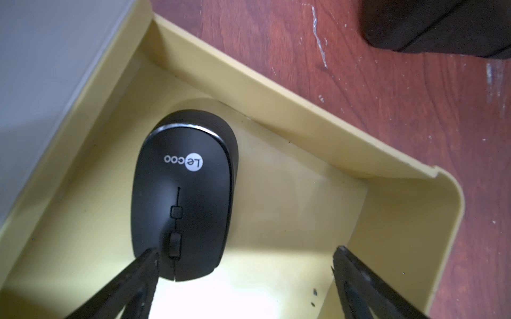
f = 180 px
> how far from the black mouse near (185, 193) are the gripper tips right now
47 mm.
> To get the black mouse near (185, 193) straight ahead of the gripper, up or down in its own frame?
Up.
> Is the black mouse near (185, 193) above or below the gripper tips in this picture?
Above.
